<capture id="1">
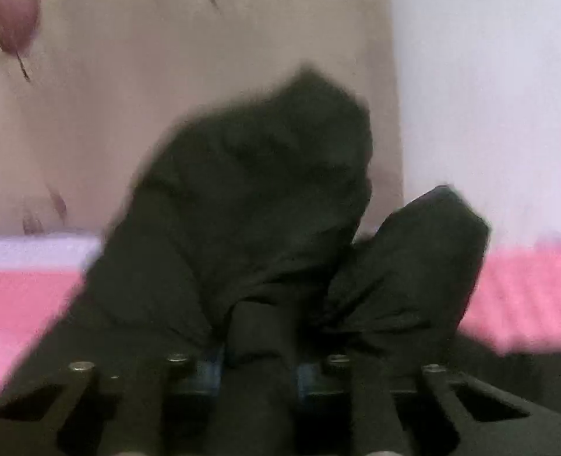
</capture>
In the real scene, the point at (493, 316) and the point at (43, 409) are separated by 34.4 centimeters, point to point.
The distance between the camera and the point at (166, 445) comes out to 6.2 centimeters.
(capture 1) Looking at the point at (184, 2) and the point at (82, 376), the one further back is the point at (184, 2).
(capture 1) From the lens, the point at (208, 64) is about 39.8 centimeters away.
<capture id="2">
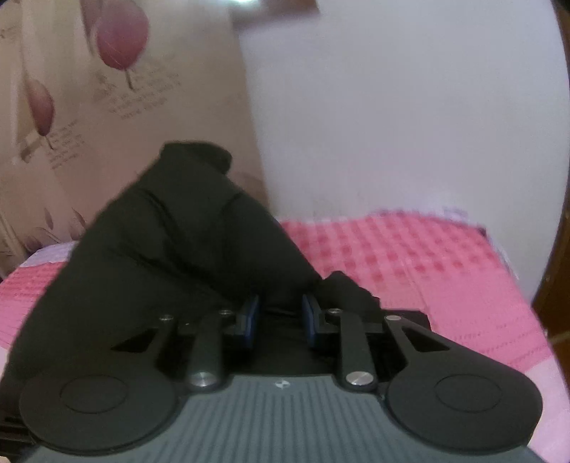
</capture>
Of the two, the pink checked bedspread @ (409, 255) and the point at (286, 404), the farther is the pink checked bedspread @ (409, 255).
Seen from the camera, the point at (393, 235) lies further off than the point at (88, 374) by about 27.6 centimeters.
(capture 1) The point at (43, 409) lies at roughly 6.9 centimeters from the camera.
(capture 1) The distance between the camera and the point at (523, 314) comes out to 32.1 centimeters.
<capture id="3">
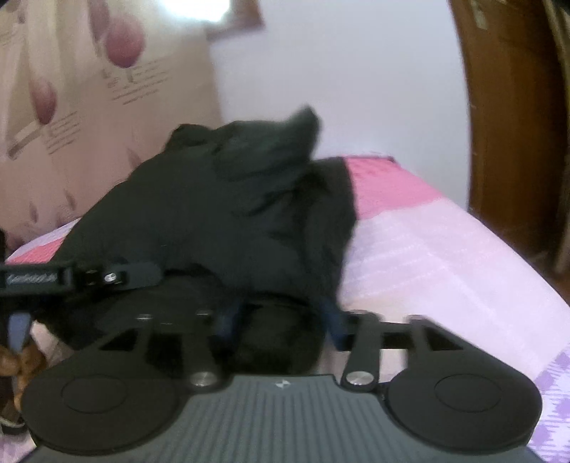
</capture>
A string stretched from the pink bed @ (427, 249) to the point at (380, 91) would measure 37.2 centimeters.
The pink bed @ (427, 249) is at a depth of 22.6 centimeters.
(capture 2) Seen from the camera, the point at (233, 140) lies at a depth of 31.2 centimeters.
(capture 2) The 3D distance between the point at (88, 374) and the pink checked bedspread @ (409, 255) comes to 31.1 centimeters.
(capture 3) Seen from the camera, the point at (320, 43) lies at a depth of 37.9 centimeters.
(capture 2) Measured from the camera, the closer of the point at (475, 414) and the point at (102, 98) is the point at (475, 414).
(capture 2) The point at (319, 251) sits 32.5 centimeters from the camera.
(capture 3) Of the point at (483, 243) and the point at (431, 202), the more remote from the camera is the point at (431, 202).
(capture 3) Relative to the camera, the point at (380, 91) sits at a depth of 43.7 centimeters.
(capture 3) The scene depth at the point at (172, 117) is 41.8 centimeters.
